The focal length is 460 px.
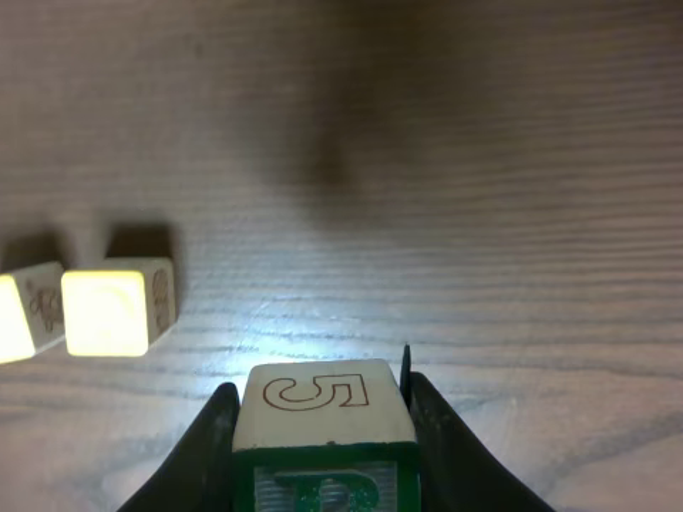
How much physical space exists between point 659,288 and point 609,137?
2.44 inches

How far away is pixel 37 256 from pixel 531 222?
7.88 inches

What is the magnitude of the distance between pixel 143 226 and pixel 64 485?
0.405ft

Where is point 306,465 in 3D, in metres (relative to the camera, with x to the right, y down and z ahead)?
(-0.006, 0.033, 0.073)

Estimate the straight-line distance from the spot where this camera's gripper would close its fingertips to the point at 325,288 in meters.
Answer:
0.09

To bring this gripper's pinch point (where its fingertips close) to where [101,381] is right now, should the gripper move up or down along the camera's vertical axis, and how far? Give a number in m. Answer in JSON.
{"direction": "down", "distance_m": 0.020}

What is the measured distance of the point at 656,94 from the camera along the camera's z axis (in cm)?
17.7

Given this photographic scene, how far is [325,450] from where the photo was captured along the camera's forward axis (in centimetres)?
7.2

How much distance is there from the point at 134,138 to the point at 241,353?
9.7 centimetres

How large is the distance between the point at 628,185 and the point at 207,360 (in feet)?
0.59

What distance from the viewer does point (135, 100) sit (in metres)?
0.17

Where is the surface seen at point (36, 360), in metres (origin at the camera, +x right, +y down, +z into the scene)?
(-0.132, 0.045, 0.189)

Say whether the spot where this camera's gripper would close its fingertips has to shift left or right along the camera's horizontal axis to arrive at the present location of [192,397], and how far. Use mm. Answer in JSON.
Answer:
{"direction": "left", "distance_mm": 57}

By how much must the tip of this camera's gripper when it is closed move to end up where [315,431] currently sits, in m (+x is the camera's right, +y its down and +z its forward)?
(0.002, -0.005, -0.019)

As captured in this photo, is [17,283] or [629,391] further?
[629,391]

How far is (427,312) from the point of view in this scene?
188 millimetres

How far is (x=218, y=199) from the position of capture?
18.1cm

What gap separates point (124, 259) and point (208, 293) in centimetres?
3.7

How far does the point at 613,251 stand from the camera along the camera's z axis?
18.5 centimetres

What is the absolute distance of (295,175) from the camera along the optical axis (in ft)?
0.59

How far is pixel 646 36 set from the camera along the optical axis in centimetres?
17.4

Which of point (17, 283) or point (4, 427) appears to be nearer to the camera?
point (17, 283)

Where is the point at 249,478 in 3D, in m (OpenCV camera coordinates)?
(-0.015, 0.035, 0.072)

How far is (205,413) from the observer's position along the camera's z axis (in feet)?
0.26
